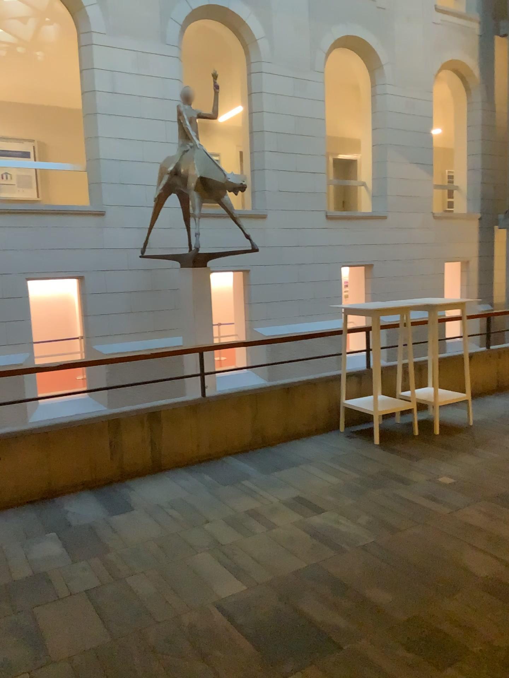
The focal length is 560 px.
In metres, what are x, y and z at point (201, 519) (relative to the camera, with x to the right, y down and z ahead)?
(-0.32, 1.16, 3.49)

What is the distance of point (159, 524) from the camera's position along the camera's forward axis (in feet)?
11.2

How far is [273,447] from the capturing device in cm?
497

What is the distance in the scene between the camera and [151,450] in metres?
4.41

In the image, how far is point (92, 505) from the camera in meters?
3.75

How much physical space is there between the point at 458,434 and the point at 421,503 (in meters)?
1.61

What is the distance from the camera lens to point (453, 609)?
2.50 meters

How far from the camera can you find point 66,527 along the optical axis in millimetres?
3443

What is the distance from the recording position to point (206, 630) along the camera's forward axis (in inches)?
94.7

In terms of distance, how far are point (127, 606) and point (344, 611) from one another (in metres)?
1.00

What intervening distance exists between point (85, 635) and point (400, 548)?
5.39 ft

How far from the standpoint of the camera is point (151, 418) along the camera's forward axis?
14.5 ft

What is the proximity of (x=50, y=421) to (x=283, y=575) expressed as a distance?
2158 millimetres

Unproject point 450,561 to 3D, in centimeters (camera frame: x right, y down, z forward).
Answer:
(101, 118, 288)

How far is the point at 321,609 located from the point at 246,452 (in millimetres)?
2327

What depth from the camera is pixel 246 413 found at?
4.88 m

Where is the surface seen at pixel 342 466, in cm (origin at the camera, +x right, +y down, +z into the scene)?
(68, 104, 435)
